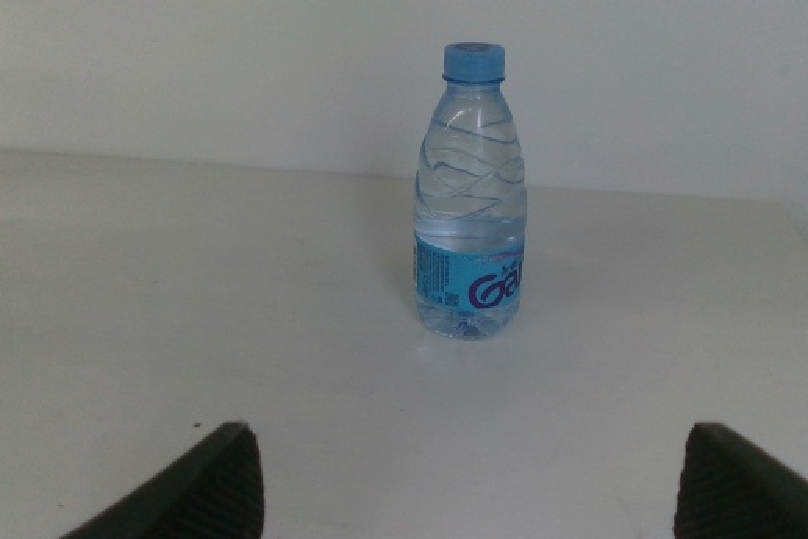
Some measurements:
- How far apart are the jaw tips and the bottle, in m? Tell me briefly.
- The separation between the fingertips and the bottle measures 0.272 m.
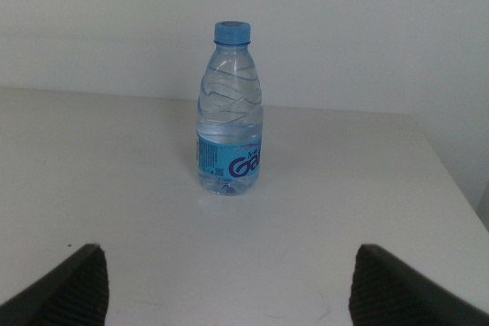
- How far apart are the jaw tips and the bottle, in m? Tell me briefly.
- The separation between the fingertips and the bottle measures 0.272 m.
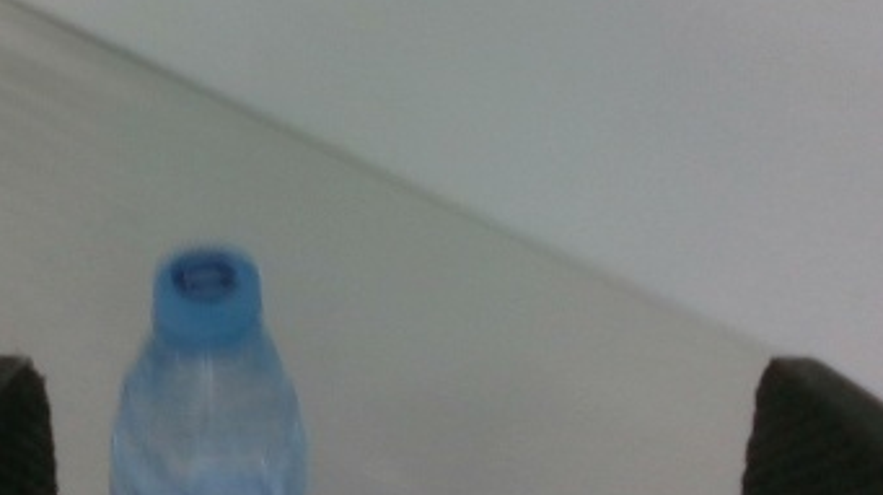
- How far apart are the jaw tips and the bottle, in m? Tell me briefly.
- The separation between the fingertips and the bottle measures 0.252 m.
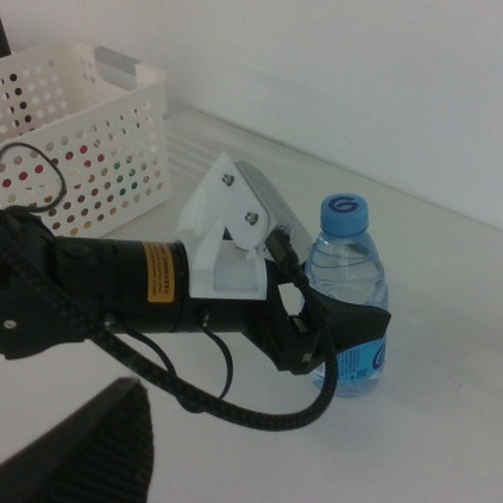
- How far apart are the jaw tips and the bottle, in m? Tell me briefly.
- The separation between the fingertips and the bottle measures 0.305 m.
